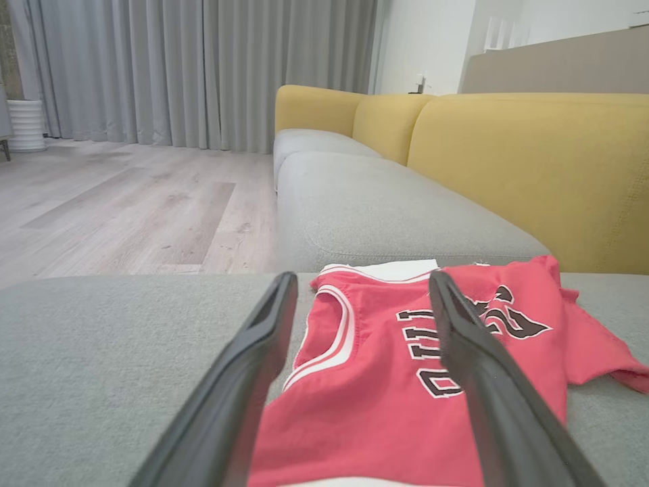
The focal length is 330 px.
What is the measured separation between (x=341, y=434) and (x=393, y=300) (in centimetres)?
15.2

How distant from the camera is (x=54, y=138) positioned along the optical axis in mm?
3112

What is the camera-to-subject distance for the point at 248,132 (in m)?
3.378

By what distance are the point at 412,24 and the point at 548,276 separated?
253.6 cm

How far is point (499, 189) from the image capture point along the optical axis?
0.905 meters

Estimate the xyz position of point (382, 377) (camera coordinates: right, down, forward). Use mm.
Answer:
(40, 91, 217)

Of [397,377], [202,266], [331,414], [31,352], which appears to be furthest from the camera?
[202,266]

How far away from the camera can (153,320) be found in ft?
0.977

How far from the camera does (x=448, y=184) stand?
3.920ft

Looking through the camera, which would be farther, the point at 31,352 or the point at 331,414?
the point at 31,352

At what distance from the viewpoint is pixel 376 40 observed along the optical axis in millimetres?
3128

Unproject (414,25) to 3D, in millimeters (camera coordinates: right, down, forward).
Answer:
(623, -1509, 2252)

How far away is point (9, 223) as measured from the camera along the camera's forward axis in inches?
53.66

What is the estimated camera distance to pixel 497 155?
0.925 m

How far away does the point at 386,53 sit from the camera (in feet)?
9.334

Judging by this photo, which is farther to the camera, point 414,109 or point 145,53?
point 145,53

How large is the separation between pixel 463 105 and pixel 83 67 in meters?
3.267

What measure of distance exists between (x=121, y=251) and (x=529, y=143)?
1327 mm

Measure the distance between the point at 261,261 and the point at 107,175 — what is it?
148.6 centimetres

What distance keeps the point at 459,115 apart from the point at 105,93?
3171mm

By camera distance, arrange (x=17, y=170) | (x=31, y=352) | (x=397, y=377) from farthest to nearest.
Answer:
1. (x=17, y=170)
2. (x=31, y=352)
3. (x=397, y=377)

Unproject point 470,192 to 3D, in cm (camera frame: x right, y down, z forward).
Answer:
(48.0, -16.9, 104.6)

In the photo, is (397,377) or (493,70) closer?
(397,377)
